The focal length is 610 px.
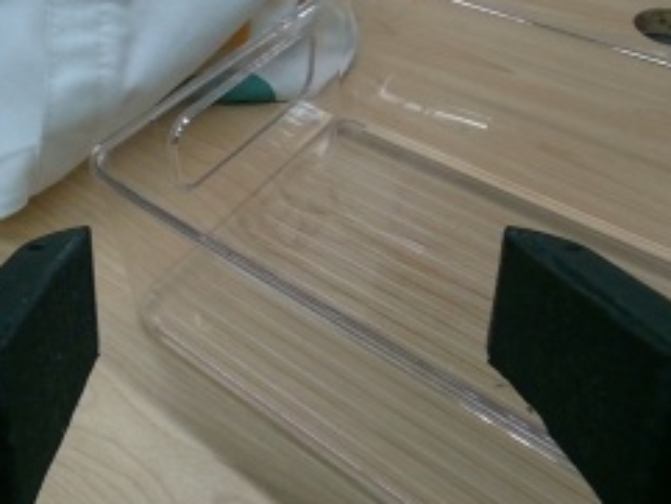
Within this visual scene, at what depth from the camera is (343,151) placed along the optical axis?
0.969 feet

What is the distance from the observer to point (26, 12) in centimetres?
26.6

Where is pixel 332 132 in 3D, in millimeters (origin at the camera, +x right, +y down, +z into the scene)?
(-2, -60, 304)

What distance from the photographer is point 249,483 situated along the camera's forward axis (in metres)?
0.188

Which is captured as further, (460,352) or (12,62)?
(12,62)

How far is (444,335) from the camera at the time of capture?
0.760 feet

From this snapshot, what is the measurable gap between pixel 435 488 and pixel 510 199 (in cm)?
13.9

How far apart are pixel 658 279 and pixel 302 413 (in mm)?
153

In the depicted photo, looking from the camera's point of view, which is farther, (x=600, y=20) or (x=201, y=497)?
(x=600, y=20)

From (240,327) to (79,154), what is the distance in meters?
0.101

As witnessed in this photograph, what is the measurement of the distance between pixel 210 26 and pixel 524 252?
0.203 meters

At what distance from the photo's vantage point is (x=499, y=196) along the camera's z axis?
0.283 meters

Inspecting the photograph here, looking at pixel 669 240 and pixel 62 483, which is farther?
pixel 669 240

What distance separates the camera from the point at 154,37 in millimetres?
242

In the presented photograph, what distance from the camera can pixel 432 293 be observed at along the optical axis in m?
0.244

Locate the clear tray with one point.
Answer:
(210,112)

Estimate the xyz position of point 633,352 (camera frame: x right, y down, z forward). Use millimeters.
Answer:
(35, 12, 79)

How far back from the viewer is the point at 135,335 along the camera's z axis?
8.55 inches
